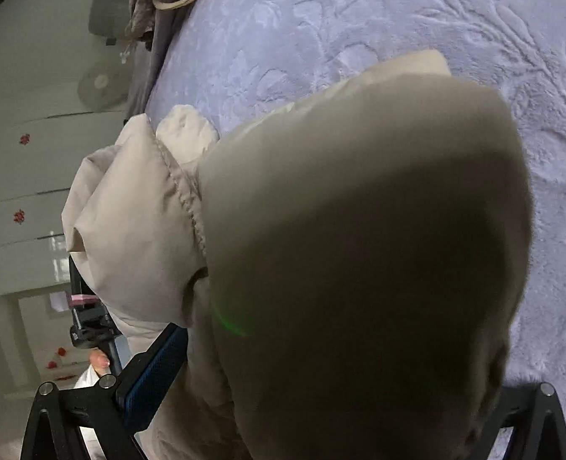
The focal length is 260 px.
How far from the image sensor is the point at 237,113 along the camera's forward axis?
0.592 ft

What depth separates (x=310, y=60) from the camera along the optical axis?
0.400 ft

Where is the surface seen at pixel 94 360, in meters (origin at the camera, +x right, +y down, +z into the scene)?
(-0.200, 0.129, 0.191)

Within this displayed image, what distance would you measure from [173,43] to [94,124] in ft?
5.66

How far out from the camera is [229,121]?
19.0 centimetres

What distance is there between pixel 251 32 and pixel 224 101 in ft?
0.21

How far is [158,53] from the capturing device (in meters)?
0.51

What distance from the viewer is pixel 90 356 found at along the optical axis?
191 mm

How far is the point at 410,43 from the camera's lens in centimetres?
8.7

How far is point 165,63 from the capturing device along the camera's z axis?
0.55 metres

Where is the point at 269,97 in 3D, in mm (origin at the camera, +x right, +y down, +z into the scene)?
(-9, -83, 148)

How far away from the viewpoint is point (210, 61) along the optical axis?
0.22 m

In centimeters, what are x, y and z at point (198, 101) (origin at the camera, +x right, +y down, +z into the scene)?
(-9.3, -14.2, 25.1)

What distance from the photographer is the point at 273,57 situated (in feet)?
0.47

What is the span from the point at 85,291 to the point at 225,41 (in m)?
0.28
